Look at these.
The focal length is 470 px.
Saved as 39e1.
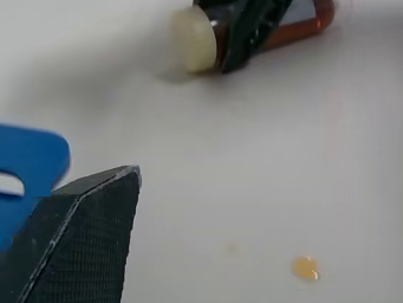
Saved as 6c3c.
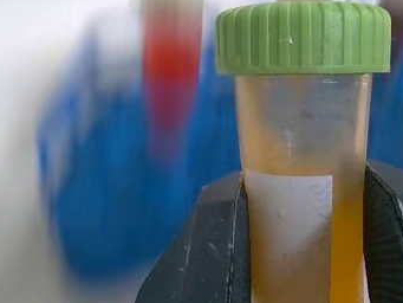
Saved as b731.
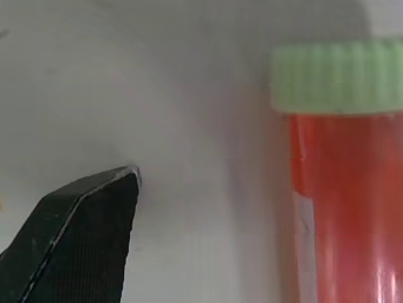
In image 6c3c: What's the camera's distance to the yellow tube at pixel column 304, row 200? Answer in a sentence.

Seen from the camera, the yellow tube at pixel column 304, row 200 lies at a depth of 8.2 cm.

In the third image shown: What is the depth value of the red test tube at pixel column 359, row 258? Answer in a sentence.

The estimated depth of the red test tube at pixel column 359, row 258 from the camera is 9.3 cm.

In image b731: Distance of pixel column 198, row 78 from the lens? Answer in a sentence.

From where the picture was taken, pixel column 198, row 78 is about 10.2 cm away.

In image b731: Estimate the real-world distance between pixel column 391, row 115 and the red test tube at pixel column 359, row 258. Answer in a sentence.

Between pixel column 391, row 115 and the red test tube at pixel column 359, row 258, the distance is 3.0 cm.

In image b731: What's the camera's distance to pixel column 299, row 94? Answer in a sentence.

Seen from the camera, pixel column 299, row 94 lies at a depth of 8.6 cm.

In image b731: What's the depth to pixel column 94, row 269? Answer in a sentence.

Pixel column 94, row 269 has a depth from the camera of 8.0 cm.

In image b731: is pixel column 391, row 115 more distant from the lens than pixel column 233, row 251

No.

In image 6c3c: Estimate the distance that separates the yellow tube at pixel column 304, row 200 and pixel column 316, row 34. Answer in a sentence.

In the real scene, the yellow tube at pixel column 304, row 200 and pixel column 316, row 34 are separated by 2.9 cm, point to point.

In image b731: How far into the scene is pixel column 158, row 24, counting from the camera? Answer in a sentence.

The distance between the camera and pixel column 158, row 24 comes out to 9.9 cm.

